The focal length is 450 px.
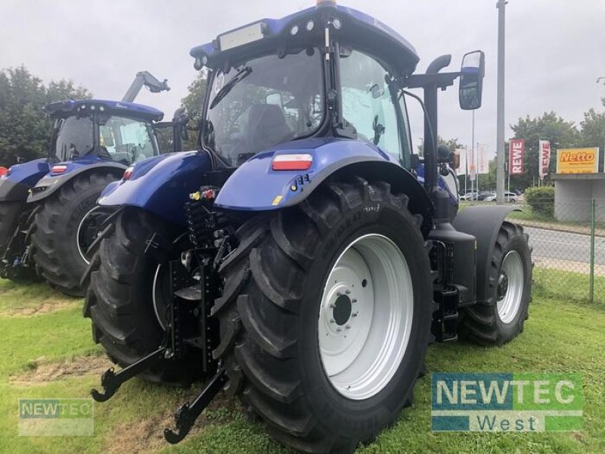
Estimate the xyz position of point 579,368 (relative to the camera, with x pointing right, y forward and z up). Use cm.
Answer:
(226, 371, -116)

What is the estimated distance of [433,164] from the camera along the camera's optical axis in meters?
3.81

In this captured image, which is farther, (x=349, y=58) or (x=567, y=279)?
(x=567, y=279)

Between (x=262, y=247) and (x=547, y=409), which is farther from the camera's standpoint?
(x=547, y=409)

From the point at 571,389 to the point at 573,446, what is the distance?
83 centimetres

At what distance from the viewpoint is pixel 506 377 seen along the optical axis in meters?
3.46

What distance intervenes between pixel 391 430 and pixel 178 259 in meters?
1.76

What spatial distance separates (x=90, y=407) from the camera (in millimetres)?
3072

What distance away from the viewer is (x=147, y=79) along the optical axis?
9055mm

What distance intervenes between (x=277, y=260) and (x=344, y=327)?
851 millimetres

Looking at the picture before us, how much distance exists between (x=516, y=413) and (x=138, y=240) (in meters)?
2.72

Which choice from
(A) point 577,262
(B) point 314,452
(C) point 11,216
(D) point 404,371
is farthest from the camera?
(A) point 577,262

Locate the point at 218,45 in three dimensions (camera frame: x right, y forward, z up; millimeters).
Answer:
(-590, 3184, 1268)

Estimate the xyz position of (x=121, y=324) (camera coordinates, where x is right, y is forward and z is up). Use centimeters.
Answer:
(-115, 288, -62)

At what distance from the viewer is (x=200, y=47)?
3.33 m

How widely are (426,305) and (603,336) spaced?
2.84m

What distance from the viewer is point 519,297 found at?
14.9ft

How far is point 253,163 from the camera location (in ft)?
7.97

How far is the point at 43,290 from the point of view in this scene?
255 inches

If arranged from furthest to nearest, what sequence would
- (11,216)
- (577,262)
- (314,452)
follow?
(577,262) > (11,216) > (314,452)

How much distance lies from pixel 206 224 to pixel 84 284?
1106mm

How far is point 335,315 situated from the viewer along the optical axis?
2.71 meters

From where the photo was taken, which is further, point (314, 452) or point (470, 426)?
point (470, 426)
